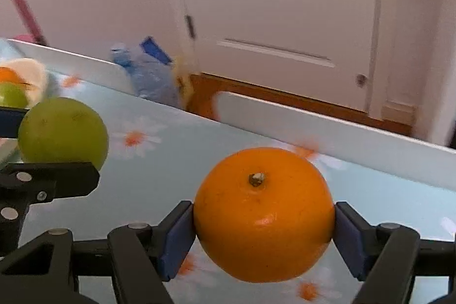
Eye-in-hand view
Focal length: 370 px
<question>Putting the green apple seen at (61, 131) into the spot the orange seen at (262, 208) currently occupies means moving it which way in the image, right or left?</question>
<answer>Right</answer>
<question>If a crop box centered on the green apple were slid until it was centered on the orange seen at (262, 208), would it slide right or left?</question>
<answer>Right</answer>
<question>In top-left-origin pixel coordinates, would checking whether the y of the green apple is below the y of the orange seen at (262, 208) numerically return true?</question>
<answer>Yes</answer>
